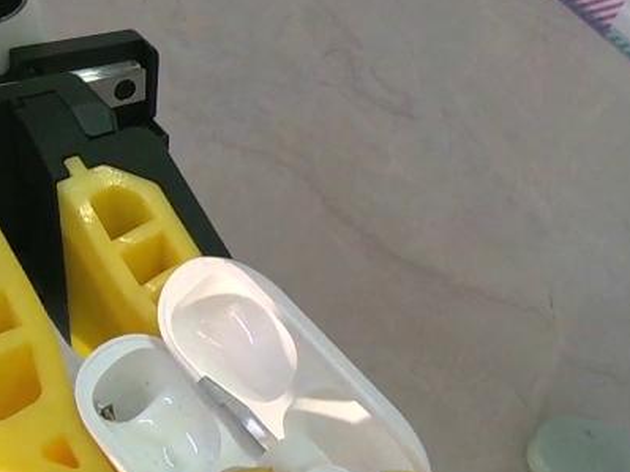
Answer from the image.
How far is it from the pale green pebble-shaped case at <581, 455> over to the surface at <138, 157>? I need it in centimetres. About 31 centimetres.
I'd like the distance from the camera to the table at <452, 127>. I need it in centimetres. Roughly 52 centimetres from the viewpoint.
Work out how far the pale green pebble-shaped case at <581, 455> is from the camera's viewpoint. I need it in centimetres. Maybe 34 centimetres.
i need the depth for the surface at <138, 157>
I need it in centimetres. 13 centimetres.
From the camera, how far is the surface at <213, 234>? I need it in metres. Estimated at 0.13 metres.
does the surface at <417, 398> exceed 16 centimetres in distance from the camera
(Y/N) Y
